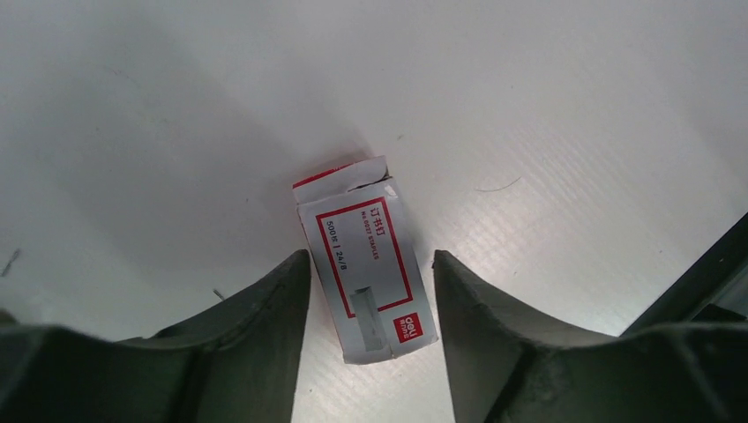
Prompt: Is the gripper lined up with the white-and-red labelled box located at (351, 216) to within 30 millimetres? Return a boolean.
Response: True

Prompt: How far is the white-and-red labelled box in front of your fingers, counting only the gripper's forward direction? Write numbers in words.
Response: Six millimetres.

